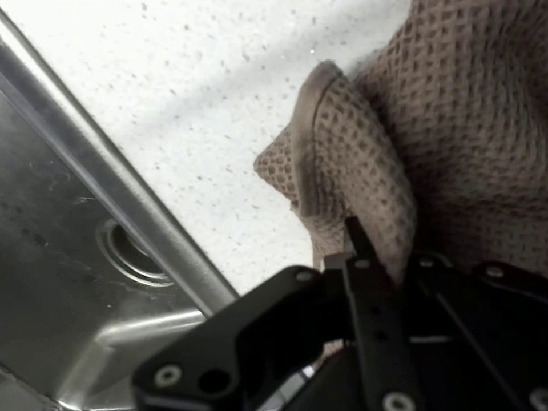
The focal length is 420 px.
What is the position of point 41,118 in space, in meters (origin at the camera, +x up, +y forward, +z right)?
(0.053, 0.261, -0.141)

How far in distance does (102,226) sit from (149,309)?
14.4 cm

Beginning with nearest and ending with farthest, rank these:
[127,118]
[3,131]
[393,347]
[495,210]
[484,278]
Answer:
1. [393,347]
2. [484,278]
3. [495,210]
4. [127,118]
5. [3,131]

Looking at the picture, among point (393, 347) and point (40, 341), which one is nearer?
point (393, 347)

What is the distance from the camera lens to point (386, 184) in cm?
12.7

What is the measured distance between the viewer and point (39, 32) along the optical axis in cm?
22.3

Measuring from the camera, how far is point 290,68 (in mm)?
196

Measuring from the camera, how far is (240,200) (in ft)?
0.84

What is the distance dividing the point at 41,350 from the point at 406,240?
597mm

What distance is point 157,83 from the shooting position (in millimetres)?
221

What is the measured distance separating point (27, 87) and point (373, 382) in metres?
0.26

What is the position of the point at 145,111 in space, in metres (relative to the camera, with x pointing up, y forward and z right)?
(0.052, 0.234, -0.071)

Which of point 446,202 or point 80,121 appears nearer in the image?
point 446,202

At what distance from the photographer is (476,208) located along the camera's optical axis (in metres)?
0.15

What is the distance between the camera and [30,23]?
0.726 ft

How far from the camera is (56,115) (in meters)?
0.26

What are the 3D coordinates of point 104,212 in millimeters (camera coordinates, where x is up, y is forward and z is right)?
(-8, 508, -201)

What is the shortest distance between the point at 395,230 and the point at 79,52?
0.19m

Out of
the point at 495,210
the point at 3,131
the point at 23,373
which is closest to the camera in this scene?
the point at 495,210

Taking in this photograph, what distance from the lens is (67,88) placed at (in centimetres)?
24.0

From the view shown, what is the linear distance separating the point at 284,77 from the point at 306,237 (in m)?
0.10

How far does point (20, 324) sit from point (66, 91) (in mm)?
446

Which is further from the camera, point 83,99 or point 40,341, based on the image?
point 40,341
